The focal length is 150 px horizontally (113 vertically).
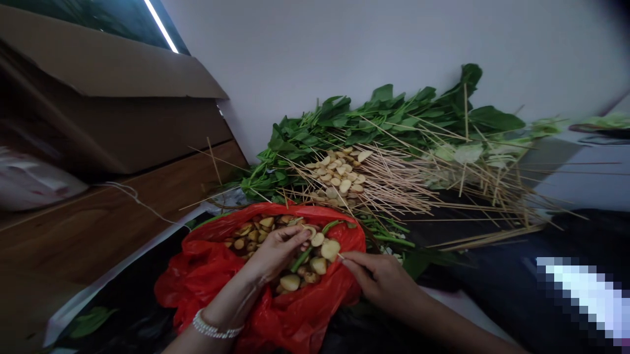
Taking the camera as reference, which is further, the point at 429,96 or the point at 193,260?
the point at 429,96

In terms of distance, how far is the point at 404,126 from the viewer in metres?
0.39

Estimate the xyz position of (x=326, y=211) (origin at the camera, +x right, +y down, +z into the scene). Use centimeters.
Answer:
(1.3, 9.4, 33.6)

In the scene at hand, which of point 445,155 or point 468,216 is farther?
point 445,155

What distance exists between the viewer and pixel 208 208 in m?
0.46

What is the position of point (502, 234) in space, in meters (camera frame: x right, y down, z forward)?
(0.394, 0.160, 0.332)

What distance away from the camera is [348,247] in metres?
0.28

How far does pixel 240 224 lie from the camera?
14.36 inches

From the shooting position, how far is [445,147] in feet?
1.35

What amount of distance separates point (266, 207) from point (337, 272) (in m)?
0.23

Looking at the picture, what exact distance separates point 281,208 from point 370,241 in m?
0.22

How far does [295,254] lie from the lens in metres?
0.29

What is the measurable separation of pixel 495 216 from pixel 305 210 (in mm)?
465

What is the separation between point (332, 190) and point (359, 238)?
18.3 centimetres

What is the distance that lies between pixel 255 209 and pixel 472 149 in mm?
580

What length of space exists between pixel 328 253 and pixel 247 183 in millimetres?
352

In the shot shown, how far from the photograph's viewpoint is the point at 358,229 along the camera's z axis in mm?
303

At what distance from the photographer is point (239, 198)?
0.49 metres

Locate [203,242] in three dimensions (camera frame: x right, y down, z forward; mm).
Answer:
(-231, 164, 302)

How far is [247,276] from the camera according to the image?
21.6 centimetres

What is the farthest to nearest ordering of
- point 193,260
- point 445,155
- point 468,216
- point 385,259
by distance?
point 445,155
point 468,216
point 193,260
point 385,259

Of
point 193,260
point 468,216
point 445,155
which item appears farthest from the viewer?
point 445,155

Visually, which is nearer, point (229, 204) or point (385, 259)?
point (385, 259)
